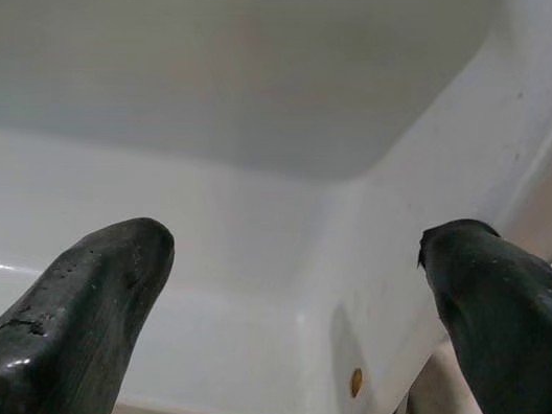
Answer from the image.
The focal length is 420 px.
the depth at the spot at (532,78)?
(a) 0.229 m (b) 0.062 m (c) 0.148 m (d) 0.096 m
d
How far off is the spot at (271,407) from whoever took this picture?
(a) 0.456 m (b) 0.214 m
b
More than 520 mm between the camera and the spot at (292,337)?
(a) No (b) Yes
a
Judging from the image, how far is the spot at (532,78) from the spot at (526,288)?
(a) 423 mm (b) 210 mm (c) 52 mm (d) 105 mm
c
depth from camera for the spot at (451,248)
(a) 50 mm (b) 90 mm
b
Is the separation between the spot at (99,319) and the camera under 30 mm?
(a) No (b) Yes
a
